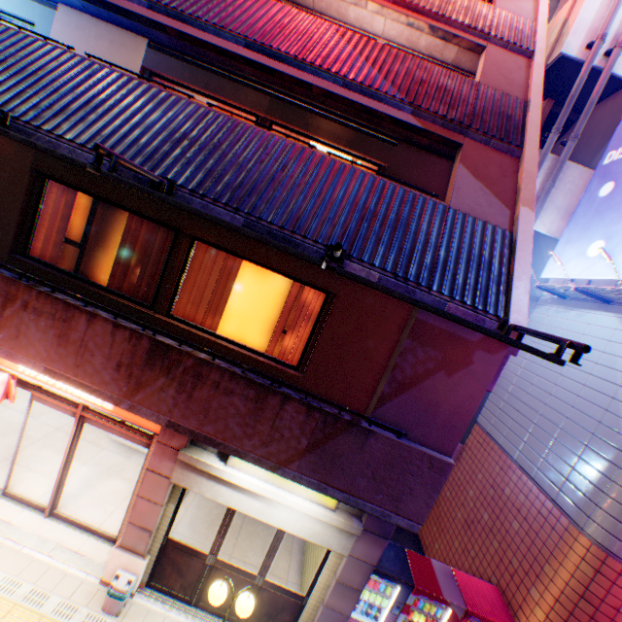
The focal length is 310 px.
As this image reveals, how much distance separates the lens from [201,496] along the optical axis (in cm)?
884

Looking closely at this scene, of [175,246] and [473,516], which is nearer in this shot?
[175,246]

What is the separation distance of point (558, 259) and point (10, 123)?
10527 millimetres

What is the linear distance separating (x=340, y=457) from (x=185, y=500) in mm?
6393

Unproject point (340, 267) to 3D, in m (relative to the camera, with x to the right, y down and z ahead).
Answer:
(0.29, -0.43, 3.09)

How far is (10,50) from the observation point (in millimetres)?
4867

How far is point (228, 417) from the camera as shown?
450cm

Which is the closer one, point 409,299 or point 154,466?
point 409,299

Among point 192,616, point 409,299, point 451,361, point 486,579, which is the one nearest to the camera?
point 409,299

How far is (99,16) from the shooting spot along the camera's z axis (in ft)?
22.4

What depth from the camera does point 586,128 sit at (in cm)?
1076

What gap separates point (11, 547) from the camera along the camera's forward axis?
6008 millimetres

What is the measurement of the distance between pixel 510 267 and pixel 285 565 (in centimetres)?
857

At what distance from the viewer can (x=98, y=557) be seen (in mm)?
6430

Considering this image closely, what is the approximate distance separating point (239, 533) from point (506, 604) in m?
6.30

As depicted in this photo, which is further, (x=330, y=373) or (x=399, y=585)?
(x=399, y=585)

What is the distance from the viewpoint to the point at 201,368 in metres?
4.43

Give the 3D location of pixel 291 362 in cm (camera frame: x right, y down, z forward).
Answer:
(-39, 102, 609)

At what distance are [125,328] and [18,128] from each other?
10.2 ft

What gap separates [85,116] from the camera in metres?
4.52

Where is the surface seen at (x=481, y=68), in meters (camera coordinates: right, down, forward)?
(3.77, -5.36, 6.87)

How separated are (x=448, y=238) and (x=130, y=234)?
5702mm

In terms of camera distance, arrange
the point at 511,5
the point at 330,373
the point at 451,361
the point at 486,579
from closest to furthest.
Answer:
1. the point at 451,361
2. the point at 330,373
3. the point at 486,579
4. the point at 511,5
